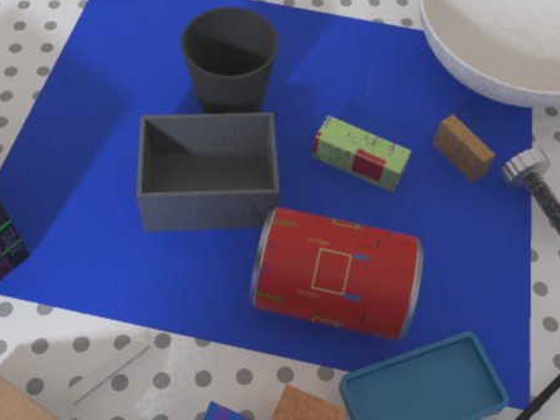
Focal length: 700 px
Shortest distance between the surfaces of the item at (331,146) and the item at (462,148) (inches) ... 1.5
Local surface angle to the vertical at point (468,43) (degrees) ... 85
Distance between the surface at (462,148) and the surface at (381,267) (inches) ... 6.5
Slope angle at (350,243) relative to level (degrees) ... 9
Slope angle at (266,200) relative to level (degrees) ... 90
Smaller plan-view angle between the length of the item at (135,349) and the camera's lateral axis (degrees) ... 41
